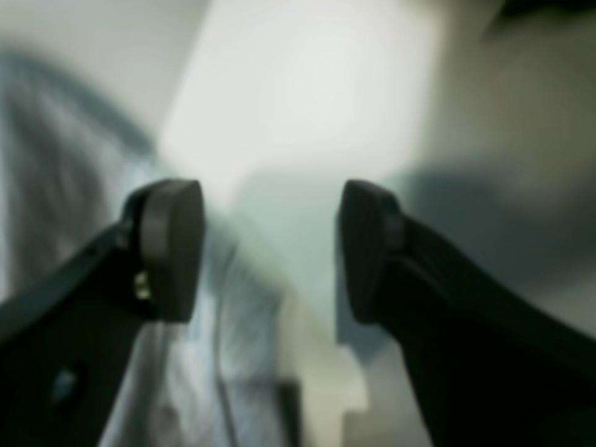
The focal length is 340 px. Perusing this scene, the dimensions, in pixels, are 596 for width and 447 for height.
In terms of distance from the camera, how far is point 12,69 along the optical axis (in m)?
0.133

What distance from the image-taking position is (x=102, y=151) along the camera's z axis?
13.4 centimetres

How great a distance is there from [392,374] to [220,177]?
10.1cm

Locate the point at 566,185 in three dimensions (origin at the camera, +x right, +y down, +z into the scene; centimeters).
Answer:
(9.9, -1.4, 13.4)

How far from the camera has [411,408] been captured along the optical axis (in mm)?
133

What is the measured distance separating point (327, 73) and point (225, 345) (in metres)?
0.115

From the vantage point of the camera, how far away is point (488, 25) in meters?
0.134

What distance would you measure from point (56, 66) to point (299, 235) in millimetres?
123

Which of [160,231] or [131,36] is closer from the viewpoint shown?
[160,231]

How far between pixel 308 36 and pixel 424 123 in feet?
0.186

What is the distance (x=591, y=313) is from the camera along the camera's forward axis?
134 mm

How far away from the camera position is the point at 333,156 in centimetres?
13.4

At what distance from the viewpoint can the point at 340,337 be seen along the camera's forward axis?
0.440ft

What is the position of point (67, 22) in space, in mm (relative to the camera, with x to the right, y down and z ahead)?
(-97, -85, 134)

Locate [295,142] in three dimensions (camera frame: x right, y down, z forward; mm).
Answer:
(-1, -32, 134)

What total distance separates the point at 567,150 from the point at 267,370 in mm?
141

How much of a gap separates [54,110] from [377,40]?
0.135m

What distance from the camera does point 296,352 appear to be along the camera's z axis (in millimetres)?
134

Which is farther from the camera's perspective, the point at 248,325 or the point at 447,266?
the point at 248,325

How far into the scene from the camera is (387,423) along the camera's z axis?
0.437 ft
